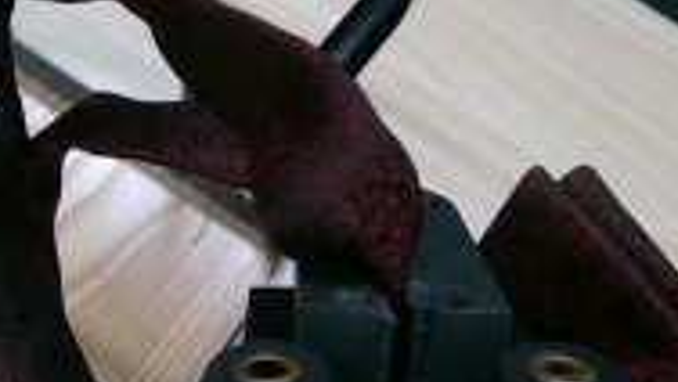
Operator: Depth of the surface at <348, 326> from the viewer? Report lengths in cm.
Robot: around 8.0 cm
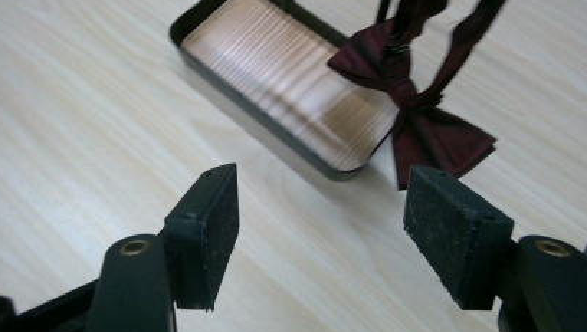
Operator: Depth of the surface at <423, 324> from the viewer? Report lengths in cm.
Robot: around 21.8 cm
